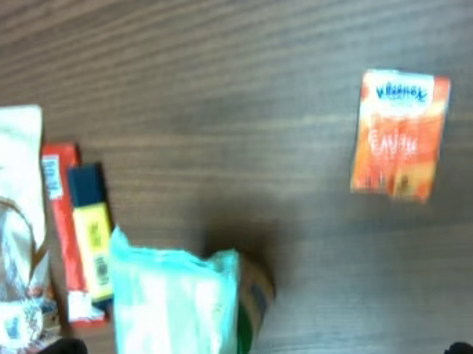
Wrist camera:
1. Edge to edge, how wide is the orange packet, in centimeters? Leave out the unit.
4.9
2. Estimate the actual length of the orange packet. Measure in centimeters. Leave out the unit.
7.5
